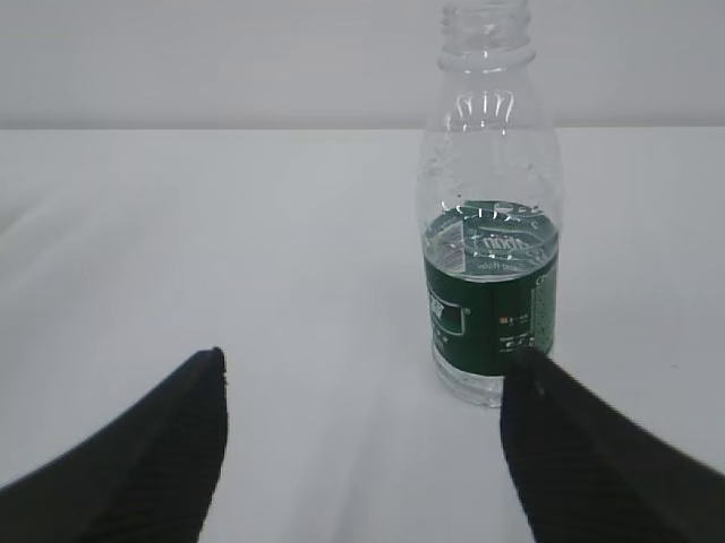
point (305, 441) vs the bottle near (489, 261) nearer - The bottle near (489, 261).
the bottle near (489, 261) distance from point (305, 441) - 123 millimetres.
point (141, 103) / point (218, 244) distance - 262 millimetres.
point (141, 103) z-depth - 578 millimetres.
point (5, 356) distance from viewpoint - 334 millimetres.
